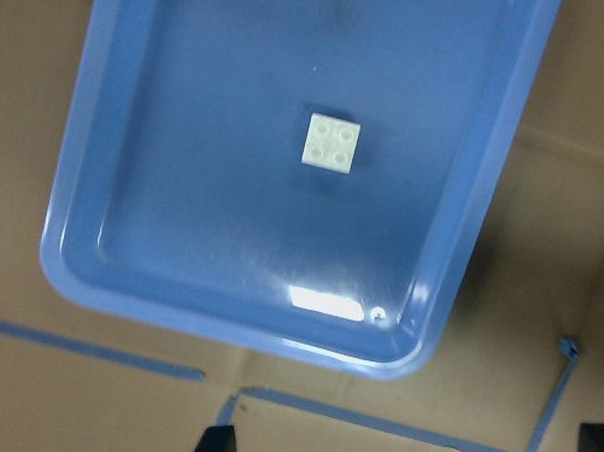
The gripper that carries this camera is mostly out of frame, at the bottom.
depth of the shallow blue plastic tray at [192, 223]
Use cm. Answer in a sentence.

Looking through the camera, the shallow blue plastic tray at [192, 223] is about 42.4 cm away.

You're trying to reach the shallow blue plastic tray at [192, 223]. Move left or right? Answer in a sentence.

Relative to my fingers, the shallow blue plastic tray at [192, 223] is on my left.

Vertical misalignment, gripper frame, to the shallow blue plastic tray at [192, 223]: how much and which way (cm)? Answer in a sentence.

Looking through the wrist camera, the vertical separation between the gripper's forward line and the shallow blue plastic tray at [192, 223] is 3.5 cm up.

